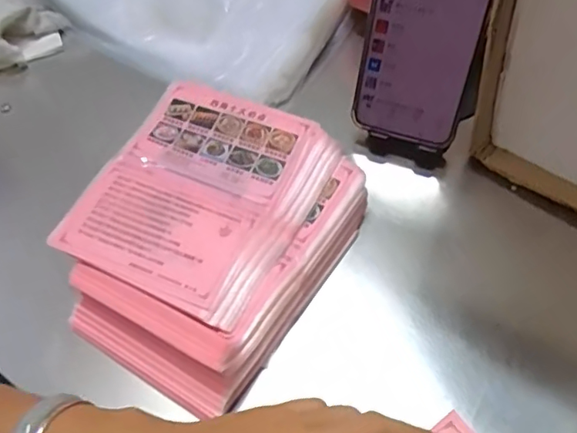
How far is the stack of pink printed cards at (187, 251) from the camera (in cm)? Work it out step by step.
Edges: (306, 118), (125, 367)
True span ≈ 20.5 cm
Apparent span = sqrt((306 - 125)^2 + (367 - 118)^2) = 308 px
Focal length ≈ 550 px
Distance = focal length * true span / apparent span = 550 * 20.5 / 308 = 36.6 cm
